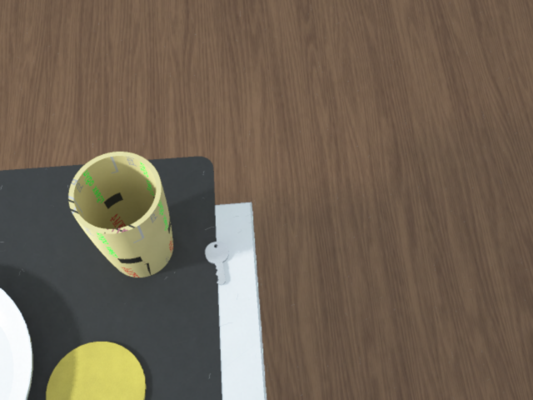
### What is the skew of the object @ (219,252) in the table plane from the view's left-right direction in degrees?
80

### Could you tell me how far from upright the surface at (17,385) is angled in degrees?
64

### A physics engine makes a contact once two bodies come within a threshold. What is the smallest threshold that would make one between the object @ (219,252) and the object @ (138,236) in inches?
1.3

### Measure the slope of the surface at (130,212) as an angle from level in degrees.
84

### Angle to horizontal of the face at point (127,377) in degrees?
0

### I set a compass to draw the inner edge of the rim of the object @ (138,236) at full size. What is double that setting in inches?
2.8

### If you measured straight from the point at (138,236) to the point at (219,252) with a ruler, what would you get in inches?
4.9

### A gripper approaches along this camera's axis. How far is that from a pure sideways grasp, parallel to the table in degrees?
63

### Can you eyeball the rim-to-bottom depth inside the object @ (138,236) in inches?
4.8

